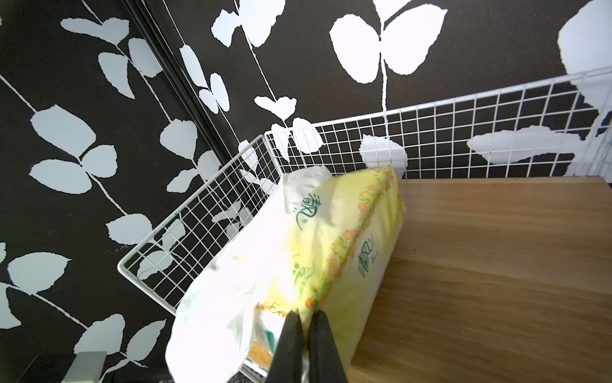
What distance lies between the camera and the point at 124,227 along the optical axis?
528 mm

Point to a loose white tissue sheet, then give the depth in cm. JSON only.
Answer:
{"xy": [215, 298], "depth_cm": 11.5}

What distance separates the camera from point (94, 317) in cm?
50.5

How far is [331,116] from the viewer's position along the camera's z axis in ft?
1.25

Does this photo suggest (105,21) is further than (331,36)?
Yes

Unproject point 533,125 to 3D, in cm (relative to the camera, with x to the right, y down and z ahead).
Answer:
(25.6, -7.4, 23.7)

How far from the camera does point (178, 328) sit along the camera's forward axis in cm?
11.7

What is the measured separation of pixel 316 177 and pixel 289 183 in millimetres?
20

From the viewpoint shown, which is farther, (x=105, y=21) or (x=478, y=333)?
(x=105, y=21)

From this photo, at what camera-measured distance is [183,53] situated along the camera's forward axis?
51.3cm

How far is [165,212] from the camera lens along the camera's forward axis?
1.942 ft

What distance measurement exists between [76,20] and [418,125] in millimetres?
676

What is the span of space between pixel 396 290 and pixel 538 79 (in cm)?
24.9

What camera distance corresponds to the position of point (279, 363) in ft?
0.21

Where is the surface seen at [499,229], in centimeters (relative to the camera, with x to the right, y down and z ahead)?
(14.0, 2.1, 15.3)

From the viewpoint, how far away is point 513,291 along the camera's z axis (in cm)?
12.3

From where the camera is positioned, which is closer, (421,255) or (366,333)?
(366,333)

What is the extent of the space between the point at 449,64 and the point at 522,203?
0.554 feet
